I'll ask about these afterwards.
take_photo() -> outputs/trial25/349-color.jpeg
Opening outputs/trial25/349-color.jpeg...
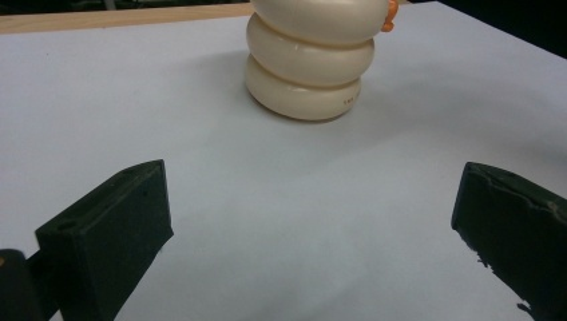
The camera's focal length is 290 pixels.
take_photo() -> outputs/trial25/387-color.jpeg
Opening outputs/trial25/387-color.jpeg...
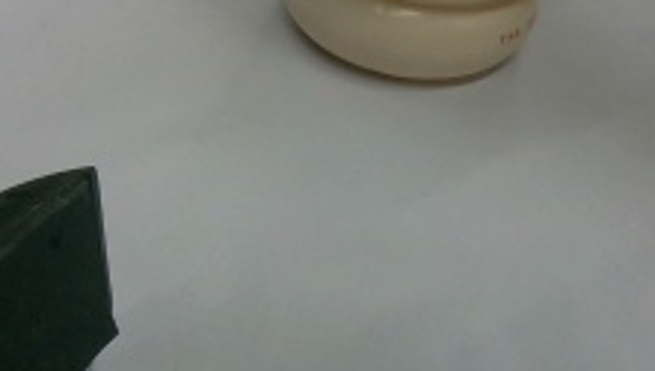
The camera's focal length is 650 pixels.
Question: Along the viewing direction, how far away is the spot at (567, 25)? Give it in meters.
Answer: Looks like 0.284m.

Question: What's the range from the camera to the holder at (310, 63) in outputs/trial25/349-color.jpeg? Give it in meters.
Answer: 0.199m or so.

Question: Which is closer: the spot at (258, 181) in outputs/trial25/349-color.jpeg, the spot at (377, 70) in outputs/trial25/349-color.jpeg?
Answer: Should be the spot at (258, 181) in outputs/trial25/349-color.jpeg.

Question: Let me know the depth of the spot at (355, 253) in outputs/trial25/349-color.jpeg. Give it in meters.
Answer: That's 0.165m.

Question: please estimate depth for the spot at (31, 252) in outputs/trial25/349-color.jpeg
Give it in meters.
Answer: Around 0.131m.

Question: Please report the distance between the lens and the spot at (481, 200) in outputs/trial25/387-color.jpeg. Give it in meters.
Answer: The camera is 0.204m from the spot at (481, 200) in outputs/trial25/387-color.jpeg.

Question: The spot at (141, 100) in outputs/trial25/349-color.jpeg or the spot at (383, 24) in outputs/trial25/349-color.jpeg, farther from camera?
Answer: The spot at (141, 100) in outputs/trial25/349-color.jpeg, it's more distant.

